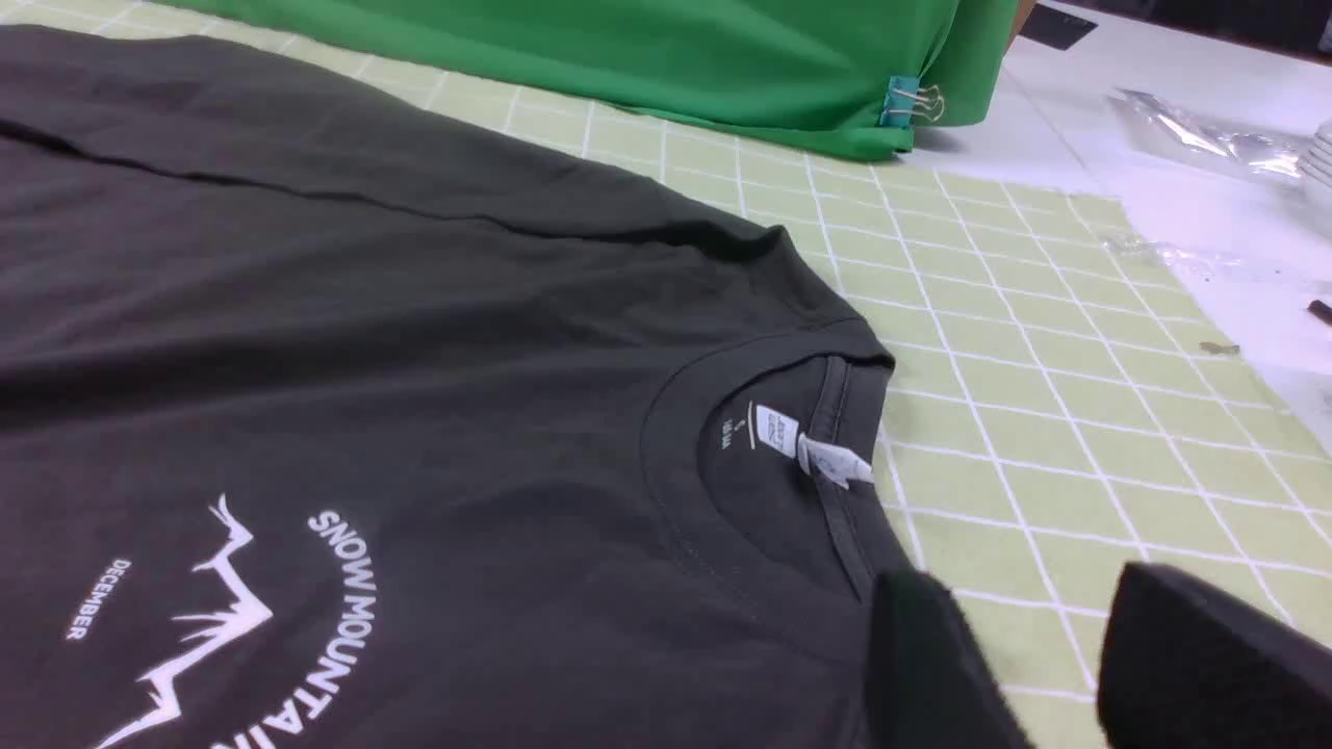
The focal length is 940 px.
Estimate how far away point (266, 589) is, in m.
0.27
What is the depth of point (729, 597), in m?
0.29
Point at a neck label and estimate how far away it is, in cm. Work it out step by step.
Position in the image: (823, 453)
Edges: (798, 445), (873, 482)
Size in the image = √((873 − 798)² + (482 − 445)²) = 84 px
Actual size ≈ 2.9 cm
Distance = focal length × actual size / size in the image = 940 × 2.9 / 84 = 32.5 cm
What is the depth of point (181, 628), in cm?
25.8
